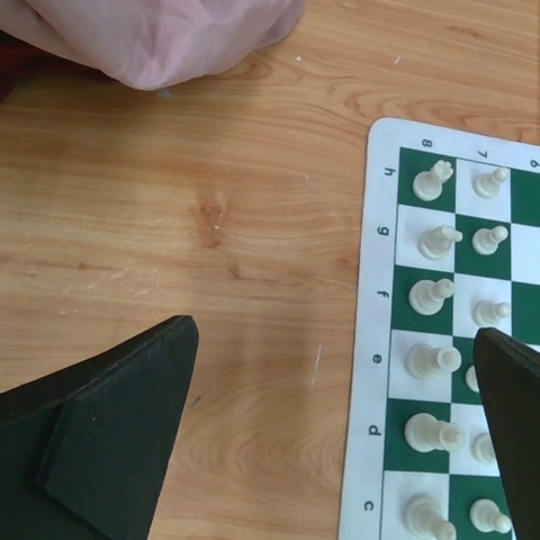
Prompt: Is the gripper going to be short of the white figures at 433,180 even after moving 30cm in the direction it points?
Response: Nope

Prompt: Within 4cm, is the end effector aimed at the white figures at 433,180?
Response: Nope

